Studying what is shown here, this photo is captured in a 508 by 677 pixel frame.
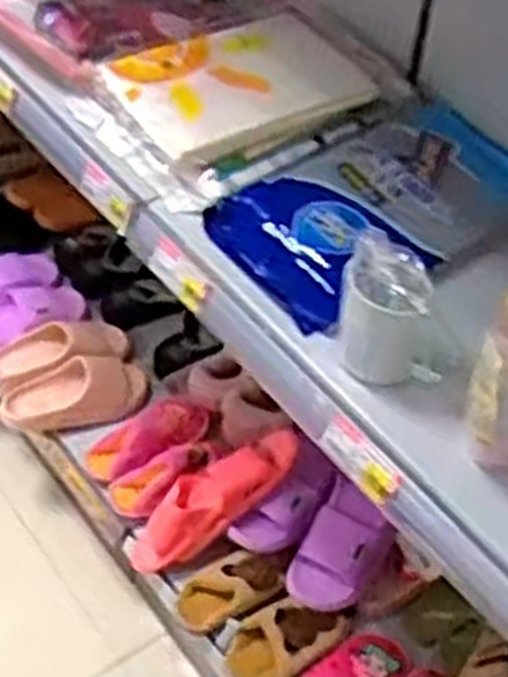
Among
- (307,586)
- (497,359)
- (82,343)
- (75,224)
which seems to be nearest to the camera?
(497,359)

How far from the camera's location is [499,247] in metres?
1.040

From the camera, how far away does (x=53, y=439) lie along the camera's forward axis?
4.997ft

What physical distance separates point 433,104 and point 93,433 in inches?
27.00

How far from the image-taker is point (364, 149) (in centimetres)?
107.7

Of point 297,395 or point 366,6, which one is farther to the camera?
point 366,6

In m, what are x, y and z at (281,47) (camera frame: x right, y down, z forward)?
(0.031, -0.319, 1.154)

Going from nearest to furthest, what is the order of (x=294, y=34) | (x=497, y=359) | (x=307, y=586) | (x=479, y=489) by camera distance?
(x=497, y=359)
(x=479, y=489)
(x=294, y=34)
(x=307, y=586)

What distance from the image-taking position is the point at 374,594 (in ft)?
4.415

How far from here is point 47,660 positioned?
4.764 feet

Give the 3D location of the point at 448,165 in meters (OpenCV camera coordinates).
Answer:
(0.201, -0.178, 1.074)

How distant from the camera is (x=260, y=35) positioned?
3.796 feet

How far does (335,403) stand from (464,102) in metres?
0.522

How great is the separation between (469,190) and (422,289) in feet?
0.803

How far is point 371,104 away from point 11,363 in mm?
720

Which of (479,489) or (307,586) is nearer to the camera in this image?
(479,489)

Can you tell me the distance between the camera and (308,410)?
0.932 metres

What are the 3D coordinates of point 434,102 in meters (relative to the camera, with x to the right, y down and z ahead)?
(0.196, -0.255, 1.129)

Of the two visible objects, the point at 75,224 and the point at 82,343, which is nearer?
the point at 82,343

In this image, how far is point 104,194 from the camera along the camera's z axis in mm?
1088

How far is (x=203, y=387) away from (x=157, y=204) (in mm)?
491

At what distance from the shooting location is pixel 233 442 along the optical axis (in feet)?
4.994

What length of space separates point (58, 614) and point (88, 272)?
54.3 cm
